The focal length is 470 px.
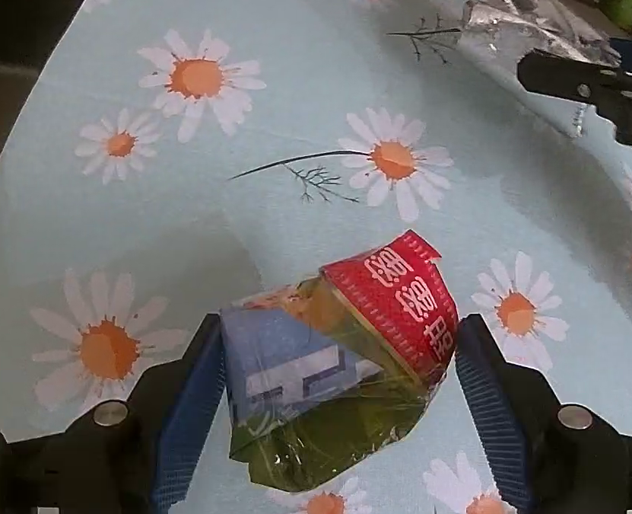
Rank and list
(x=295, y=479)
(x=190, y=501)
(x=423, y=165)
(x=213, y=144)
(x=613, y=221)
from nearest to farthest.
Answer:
(x=295, y=479), (x=190, y=501), (x=213, y=144), (x=423, y=165), (x=613, y=221)

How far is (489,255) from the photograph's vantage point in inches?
8.78

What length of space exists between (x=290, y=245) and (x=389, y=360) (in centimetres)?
10.2

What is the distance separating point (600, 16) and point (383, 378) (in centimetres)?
42.9

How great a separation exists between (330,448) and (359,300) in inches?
1.42

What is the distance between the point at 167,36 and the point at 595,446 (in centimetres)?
24.7

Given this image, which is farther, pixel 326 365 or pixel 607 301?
pixel 607 301

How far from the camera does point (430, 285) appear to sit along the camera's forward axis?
119 millimetres

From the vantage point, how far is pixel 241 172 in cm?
20.5

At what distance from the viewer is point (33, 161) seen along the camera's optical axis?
0.595 feet

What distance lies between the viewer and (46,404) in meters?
0.155

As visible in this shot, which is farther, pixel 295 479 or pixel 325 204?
pixel 325 204

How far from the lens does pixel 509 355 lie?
0.208 metres

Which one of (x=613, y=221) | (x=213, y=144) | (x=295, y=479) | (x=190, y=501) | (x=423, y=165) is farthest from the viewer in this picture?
(x=613, y=221)

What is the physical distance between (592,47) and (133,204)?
23.1 centimetres

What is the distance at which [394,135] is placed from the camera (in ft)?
0.761

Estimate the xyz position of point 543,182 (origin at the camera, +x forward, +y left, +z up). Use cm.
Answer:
(24.9, -13.2, 4.1)

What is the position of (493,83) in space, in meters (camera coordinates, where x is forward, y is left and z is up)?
(0.266, -0.111, 0.108)

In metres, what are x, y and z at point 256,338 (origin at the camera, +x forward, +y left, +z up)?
(0.110, 0.014, -0.019)

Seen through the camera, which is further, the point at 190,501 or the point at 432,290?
the point at 190,501

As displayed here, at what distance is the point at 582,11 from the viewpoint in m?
0.335

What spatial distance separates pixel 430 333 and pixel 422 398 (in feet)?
0.054

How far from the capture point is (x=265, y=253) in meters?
0.196
